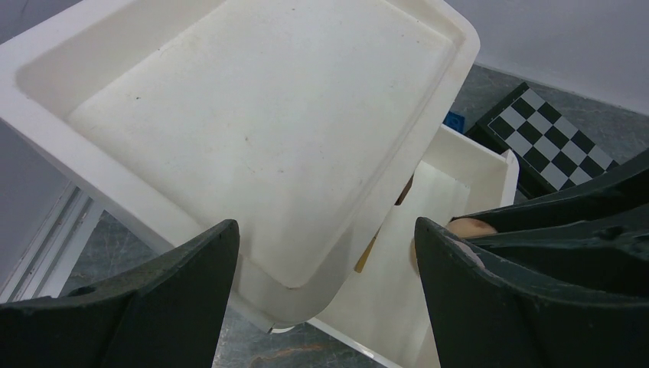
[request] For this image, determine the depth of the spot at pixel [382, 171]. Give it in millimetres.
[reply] 200
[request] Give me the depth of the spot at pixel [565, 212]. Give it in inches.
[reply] 6.5
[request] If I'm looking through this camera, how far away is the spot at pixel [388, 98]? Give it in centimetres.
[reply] 23.3
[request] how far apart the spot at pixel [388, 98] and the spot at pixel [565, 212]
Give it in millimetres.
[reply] 127
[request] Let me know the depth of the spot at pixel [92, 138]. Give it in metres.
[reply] 0.180
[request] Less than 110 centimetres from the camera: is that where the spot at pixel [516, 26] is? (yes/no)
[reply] yes
